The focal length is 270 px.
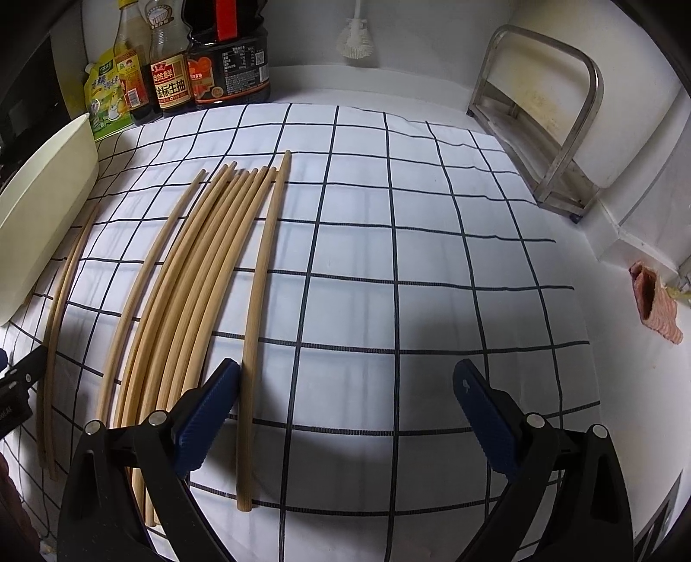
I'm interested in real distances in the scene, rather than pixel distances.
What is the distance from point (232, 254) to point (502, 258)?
0.545 ft

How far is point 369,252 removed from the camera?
15.1cm

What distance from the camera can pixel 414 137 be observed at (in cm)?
20.8

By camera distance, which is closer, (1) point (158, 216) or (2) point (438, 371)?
(2) point (438, 371)

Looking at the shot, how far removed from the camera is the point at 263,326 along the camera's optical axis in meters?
0.126

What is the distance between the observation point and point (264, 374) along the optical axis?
0.115 m

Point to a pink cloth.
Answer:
(651, 302)

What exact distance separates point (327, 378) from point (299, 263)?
0.064 metres

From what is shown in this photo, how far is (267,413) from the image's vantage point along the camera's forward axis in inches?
4.17

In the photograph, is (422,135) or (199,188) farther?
(422,135)

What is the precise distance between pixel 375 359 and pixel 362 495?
6.5cm

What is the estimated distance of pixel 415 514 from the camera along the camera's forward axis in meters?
0.085

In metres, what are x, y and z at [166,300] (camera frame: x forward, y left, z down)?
(0.124, 0.101, 0.003)

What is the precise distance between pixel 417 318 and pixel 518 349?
2.38 inches

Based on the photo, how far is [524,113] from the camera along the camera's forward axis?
0.262m

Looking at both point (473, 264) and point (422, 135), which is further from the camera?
point (422, 135)

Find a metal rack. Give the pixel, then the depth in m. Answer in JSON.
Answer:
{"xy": [544, 126], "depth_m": 0.165}

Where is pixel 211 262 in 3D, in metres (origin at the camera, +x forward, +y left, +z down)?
(0.138, 0.078, -0.019)

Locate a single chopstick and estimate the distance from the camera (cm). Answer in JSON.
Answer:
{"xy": [258, 302], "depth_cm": 13.0}

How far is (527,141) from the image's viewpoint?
0.243 metres
